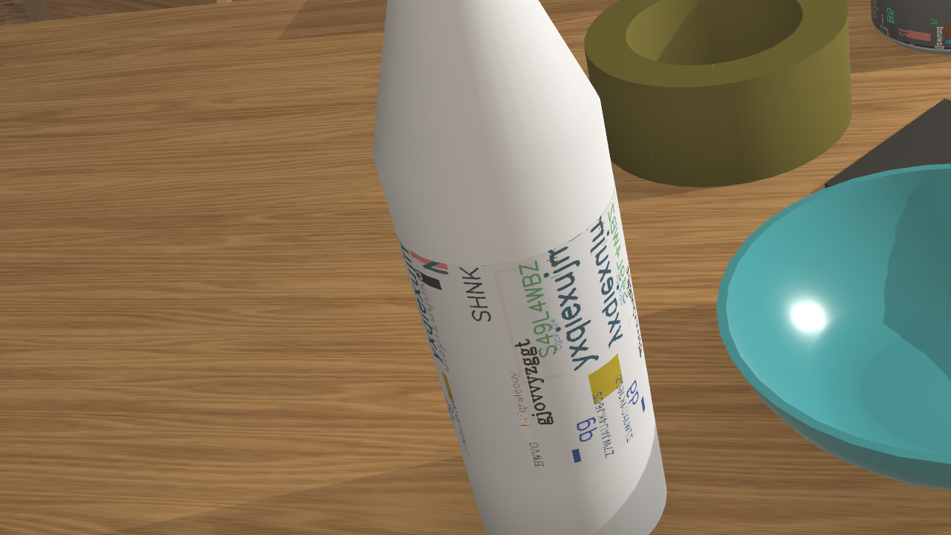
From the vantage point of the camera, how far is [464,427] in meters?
0.356

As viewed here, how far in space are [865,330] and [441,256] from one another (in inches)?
7.18

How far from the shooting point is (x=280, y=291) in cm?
52.9

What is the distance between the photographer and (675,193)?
0.527 metres

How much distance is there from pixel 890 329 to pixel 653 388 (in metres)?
0.083

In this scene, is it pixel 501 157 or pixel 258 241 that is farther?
pixel 258 241

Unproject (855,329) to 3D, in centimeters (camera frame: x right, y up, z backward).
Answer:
(13.0, -2.1, -42.5)

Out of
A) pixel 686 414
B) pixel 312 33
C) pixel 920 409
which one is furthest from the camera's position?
pixel 312 33

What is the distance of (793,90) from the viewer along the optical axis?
1.650ft

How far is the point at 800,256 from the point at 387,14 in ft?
0.635

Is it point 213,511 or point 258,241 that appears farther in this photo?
point 258,241

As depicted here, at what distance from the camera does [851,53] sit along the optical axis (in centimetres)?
59.2

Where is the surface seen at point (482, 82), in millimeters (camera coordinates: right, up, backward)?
(2, 43, -289)

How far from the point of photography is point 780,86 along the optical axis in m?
0.499

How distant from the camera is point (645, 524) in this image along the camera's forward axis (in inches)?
14.80

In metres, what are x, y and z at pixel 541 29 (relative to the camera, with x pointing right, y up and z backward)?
(0.016, 0.057, -0.297)

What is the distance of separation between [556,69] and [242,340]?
9.80 inches

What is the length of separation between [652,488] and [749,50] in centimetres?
27.9

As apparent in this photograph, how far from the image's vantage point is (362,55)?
0.707 metres

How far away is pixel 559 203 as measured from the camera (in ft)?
0.998

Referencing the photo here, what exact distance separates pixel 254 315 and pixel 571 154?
0.824ft

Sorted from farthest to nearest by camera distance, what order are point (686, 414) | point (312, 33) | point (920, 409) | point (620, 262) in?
point (312, 33) > point (686, 414) > point (920, 409) > point (620, 262)
